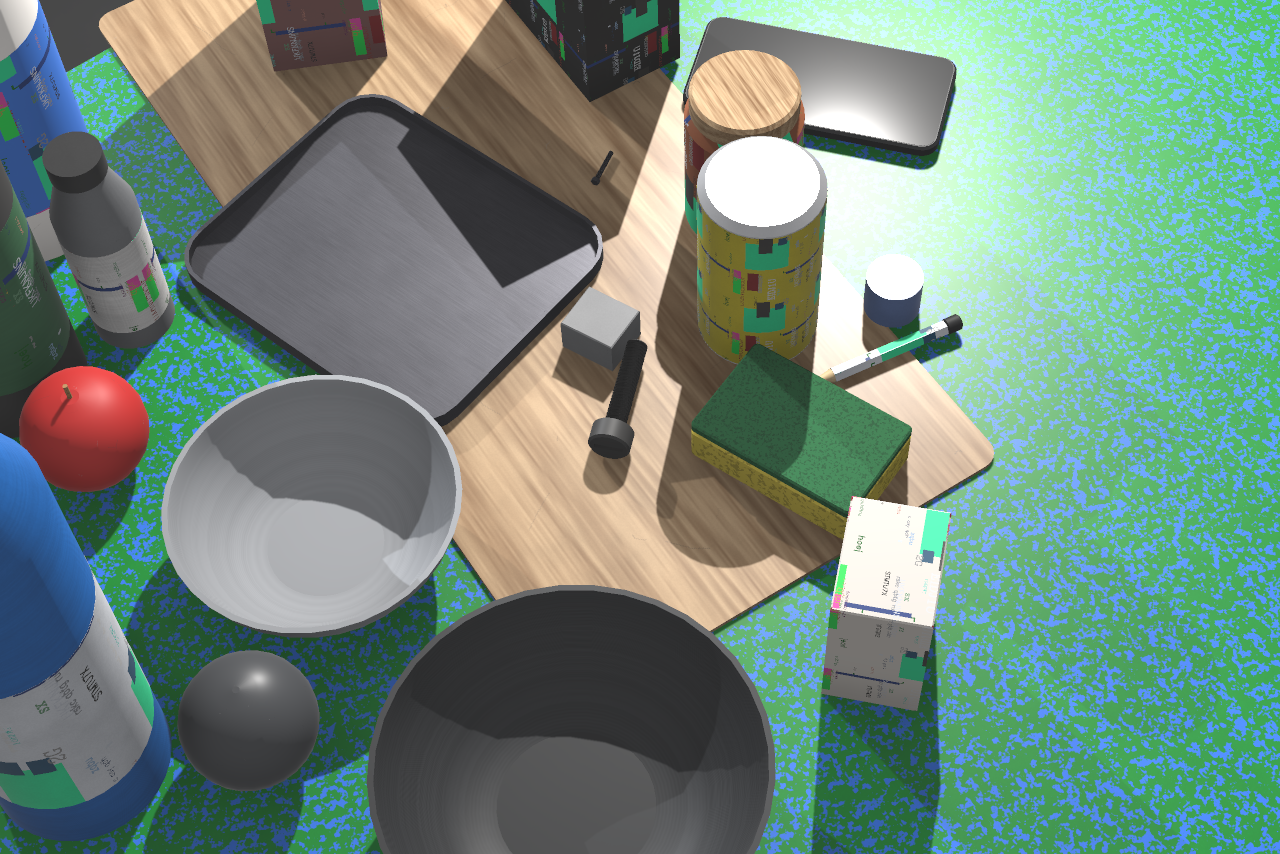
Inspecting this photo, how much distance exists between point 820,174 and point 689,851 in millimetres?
341

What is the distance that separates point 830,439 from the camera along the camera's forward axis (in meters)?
1.087

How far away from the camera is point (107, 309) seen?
1138mm

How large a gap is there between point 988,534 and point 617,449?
7.79 inches

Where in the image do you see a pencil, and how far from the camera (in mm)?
[894,349], 1142 mm

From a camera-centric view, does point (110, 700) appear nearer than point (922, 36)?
Yes

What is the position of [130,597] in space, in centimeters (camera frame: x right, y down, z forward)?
(-26.2, 8.8, 108.4)

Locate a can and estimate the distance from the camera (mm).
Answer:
(759, 247), 1054 mm

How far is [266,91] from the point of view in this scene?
4.151ft

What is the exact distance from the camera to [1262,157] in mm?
1222

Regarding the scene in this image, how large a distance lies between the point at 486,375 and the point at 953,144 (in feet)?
1.030

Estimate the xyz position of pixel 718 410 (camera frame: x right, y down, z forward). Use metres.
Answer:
(0.041, -0.009, 1.099)

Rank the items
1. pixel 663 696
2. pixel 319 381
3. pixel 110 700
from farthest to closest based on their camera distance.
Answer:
pixel 319 381 → pixel 663 696 → pixel 110 700

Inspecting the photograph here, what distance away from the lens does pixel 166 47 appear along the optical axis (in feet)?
4.221

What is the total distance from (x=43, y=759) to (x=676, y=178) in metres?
0.497

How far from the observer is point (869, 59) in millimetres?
1256

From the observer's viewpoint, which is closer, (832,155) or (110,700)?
(110,700)

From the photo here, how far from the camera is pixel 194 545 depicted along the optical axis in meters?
1.067

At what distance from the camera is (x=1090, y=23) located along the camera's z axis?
128.2 cm
